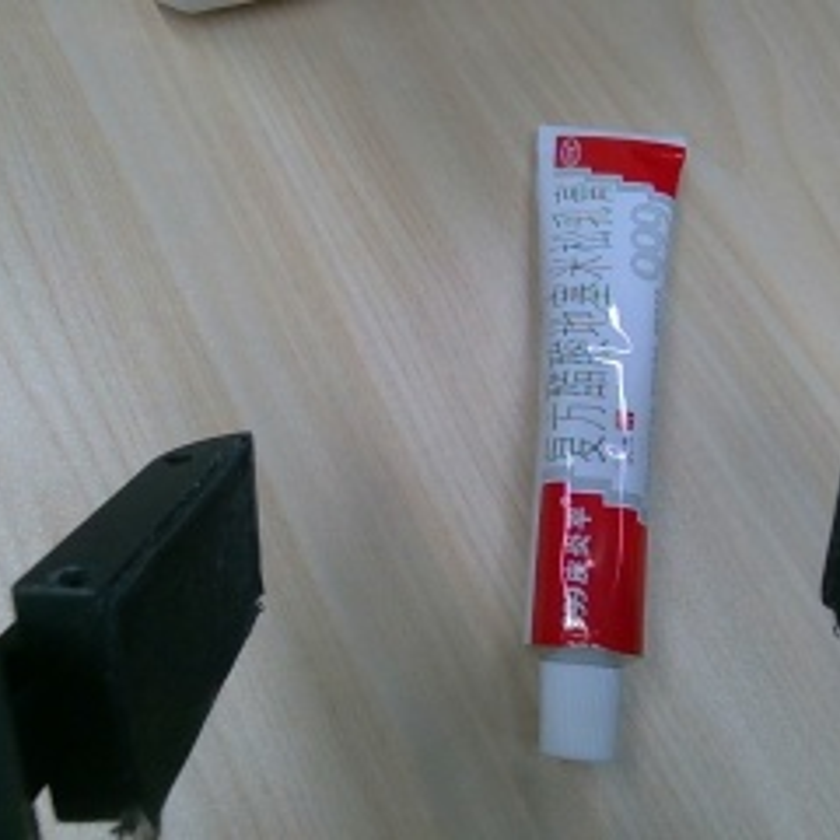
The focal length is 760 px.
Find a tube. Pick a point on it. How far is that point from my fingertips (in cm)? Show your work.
Where the fingertips would meet: pixel (528, 464), depth ≈ 11.2 cm
Tube: pixel (596, 428), depth ≈ 14.3 cm
Ahead = object depth − fingertip depth = 14.3 − 11.2 = 3.1 cm
Right of the fingertips ≈ 1.5 cm
Down from the fingertips ≈ -0.5 cm
Distance = √(ahead² + right² + down²) = √(3.1² + 1.5² + (-0.5)²) = 3.5 cm
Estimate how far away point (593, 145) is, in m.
0.173
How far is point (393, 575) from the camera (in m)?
0.150
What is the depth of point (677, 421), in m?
0.167
